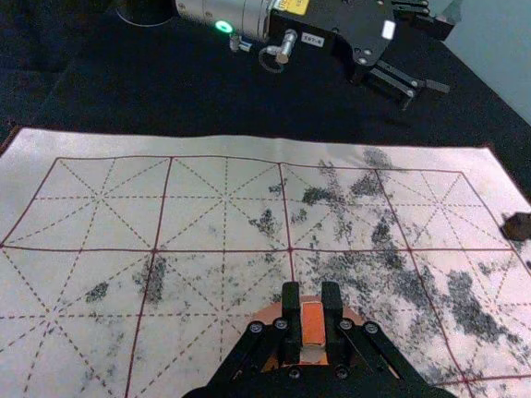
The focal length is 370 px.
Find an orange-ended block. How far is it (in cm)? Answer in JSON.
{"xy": [312, 314], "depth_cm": 14.4}
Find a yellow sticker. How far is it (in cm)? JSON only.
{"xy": [292, 1], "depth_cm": 28.5}
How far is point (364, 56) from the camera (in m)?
0.270
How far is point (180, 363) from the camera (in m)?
0.208
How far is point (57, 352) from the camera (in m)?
0.203
